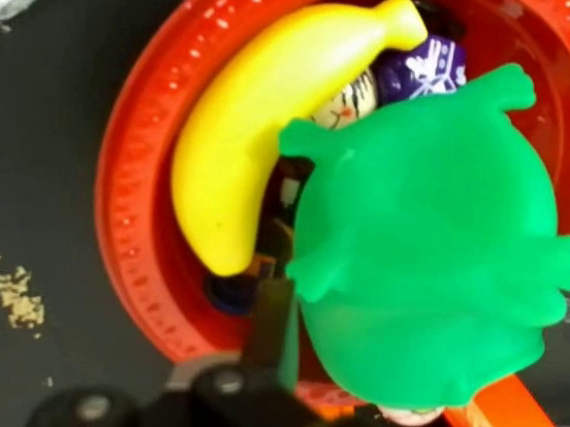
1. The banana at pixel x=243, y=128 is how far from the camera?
The banana at pixel x=243, y=128 sits about 208 mm away.
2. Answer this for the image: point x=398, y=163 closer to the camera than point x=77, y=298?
yep
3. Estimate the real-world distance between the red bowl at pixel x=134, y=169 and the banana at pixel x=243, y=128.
That's roughly 32 mm.
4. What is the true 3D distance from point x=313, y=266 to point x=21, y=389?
The distance is about 175 mm.
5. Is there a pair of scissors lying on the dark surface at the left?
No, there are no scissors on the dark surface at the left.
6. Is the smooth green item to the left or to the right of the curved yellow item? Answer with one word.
Right
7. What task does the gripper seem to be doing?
Picking or placing toys in a container
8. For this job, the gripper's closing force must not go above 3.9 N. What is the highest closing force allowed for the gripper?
The highest closing force allowed is 3.9 N.
